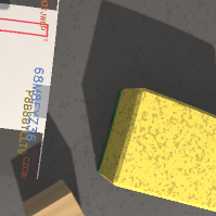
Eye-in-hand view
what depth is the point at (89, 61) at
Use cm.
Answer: around 22.8 centimetres
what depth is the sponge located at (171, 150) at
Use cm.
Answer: around 20.8 centimetres
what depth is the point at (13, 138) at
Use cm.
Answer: around 20.3 centimetres
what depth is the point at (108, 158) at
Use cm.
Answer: around 21.7 centimetres
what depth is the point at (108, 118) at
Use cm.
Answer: around 23.4 centimetres
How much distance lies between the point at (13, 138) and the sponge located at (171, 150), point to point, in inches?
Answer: around 3.9 inches
